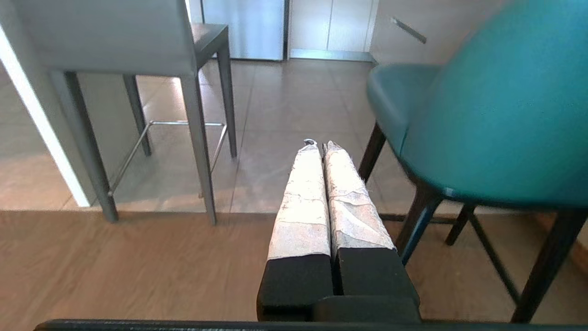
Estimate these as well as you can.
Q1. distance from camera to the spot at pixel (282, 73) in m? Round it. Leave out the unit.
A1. 2.3

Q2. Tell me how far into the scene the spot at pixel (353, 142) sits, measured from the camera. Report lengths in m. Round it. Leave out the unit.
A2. 1.6

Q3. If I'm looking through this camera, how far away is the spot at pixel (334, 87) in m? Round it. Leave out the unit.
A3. 2.1

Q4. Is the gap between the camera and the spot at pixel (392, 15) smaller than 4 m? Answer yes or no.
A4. Yes.

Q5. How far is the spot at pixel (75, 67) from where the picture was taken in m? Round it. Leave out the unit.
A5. 0.7

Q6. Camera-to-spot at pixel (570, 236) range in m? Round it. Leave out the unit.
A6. 0.5

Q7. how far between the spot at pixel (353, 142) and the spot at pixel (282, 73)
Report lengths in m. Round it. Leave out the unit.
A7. 1.0

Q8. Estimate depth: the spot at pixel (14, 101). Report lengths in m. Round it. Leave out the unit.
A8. 1.7

